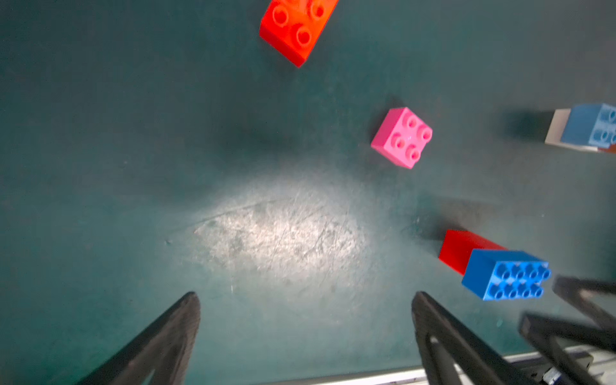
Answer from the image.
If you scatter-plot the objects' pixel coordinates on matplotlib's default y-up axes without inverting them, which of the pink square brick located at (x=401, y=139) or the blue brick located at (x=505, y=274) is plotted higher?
the blue brick

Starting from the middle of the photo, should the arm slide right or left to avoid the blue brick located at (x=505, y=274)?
left

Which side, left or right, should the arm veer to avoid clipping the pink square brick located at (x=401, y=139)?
left

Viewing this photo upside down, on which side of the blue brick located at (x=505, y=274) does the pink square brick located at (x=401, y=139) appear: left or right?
right

